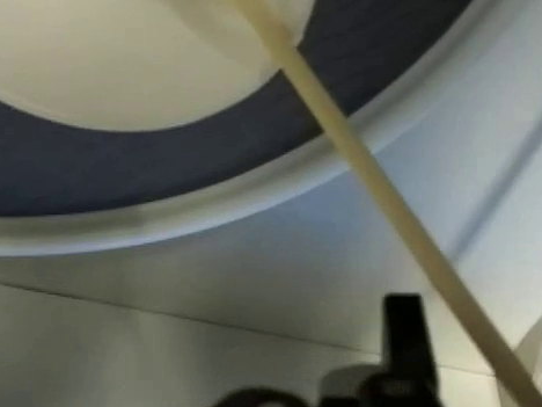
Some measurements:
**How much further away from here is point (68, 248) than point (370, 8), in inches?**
approx. 3.4 inches

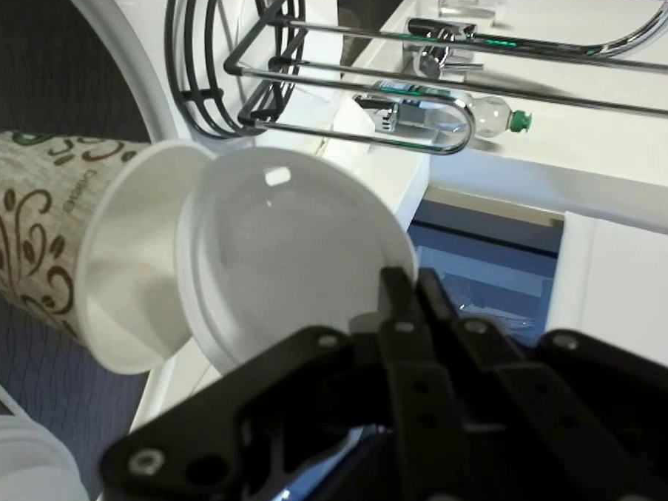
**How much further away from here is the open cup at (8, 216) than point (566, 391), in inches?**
approx. 3.3 inches

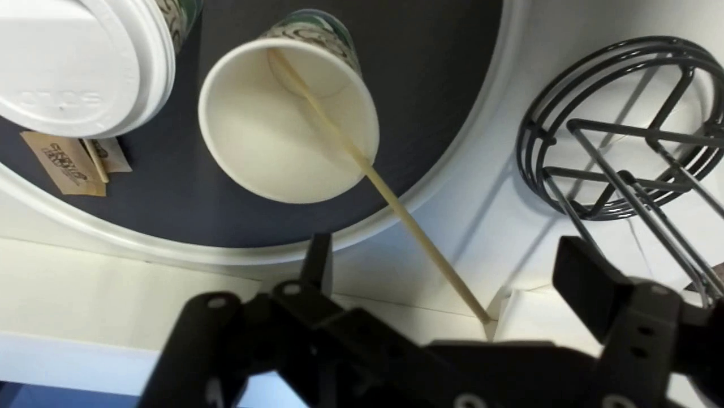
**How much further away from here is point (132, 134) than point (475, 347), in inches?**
approx. 9.3 inches

